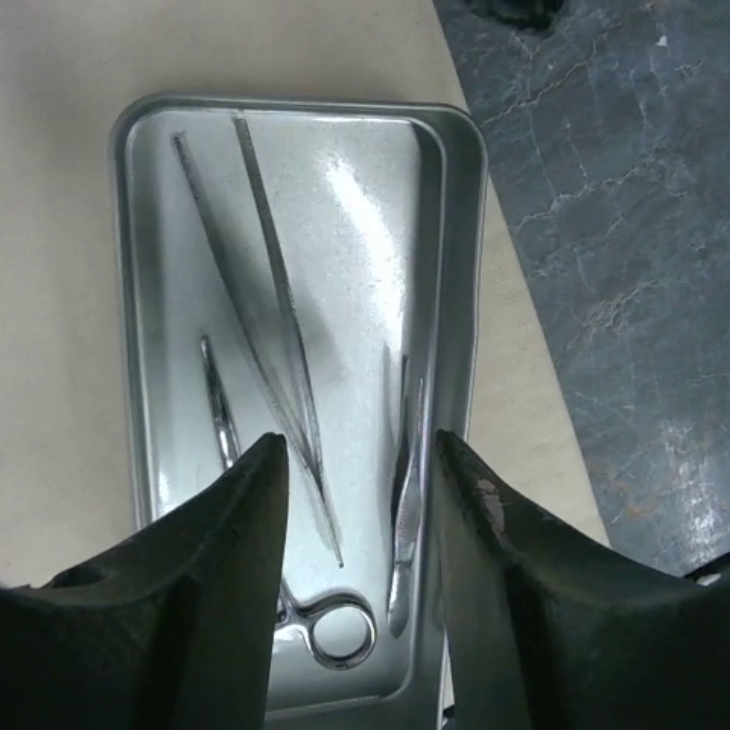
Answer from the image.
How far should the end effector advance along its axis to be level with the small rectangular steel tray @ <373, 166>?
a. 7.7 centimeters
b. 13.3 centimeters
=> a
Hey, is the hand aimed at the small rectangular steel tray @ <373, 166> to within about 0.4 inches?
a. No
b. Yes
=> a
